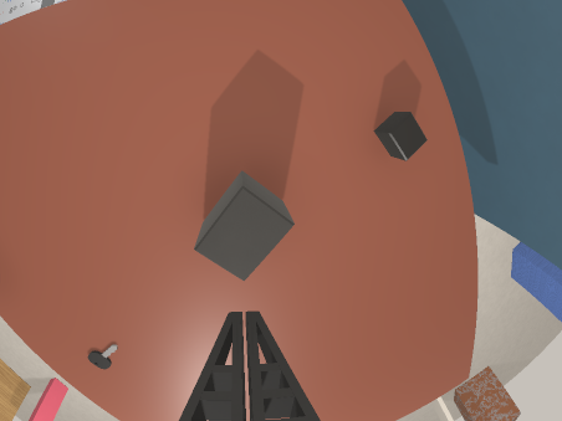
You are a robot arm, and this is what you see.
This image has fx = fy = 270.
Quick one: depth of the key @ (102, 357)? about 0.20 m
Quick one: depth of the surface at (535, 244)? about 0.44 m
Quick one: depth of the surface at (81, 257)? about 0.17 m
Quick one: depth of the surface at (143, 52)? about 0.14 m
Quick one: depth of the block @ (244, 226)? about 0.14 m
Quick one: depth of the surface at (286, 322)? about 0.22 m
